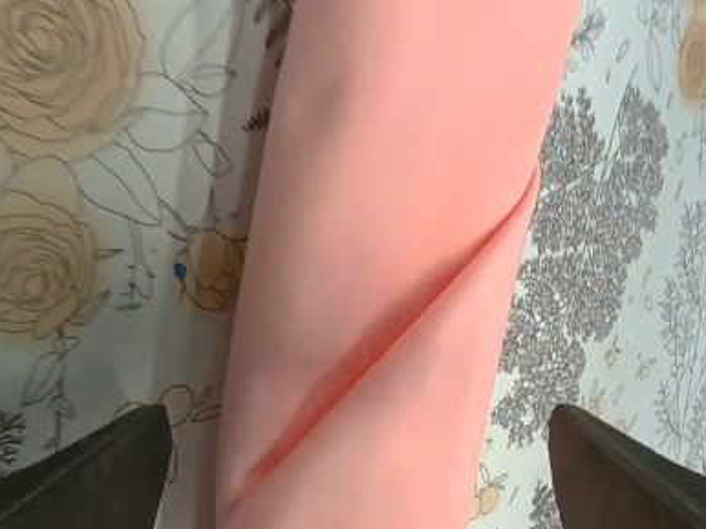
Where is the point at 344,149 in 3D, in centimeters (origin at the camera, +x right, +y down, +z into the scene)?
(-0.2, -2.4, 15.2)

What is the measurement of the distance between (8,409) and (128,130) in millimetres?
60

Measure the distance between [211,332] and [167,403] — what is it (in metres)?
0.02

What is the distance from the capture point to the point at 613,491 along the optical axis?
108mm

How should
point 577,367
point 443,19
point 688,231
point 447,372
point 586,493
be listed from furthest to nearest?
point 688,231, point 577,367, point 447,372, point 443,19, point 586,493

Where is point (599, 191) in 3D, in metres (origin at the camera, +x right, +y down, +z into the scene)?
(0.085, -0.025, 0.251)

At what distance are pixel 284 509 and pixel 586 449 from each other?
0.220 ft

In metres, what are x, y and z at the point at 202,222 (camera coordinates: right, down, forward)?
(-0.033, -0.009, 0.160)

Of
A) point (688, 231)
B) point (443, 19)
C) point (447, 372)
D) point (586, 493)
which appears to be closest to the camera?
point (586, 493)

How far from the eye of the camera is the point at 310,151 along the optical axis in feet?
0.49

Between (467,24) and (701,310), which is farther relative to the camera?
(701,310)

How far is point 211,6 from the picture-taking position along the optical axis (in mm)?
154

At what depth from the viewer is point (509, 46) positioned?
6.57 inches

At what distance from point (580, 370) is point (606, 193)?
0.07 m

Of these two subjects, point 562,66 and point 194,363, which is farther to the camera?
point 562,66

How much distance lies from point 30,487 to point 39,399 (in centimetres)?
5.3

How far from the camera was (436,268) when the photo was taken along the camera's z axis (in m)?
0.17

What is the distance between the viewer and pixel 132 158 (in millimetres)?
149

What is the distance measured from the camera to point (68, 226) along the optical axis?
0.14 m

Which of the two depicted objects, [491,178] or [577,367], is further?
[577,367]

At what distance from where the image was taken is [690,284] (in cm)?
30.5

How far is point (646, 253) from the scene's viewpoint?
278 millimetres

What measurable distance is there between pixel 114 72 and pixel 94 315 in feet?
0.16
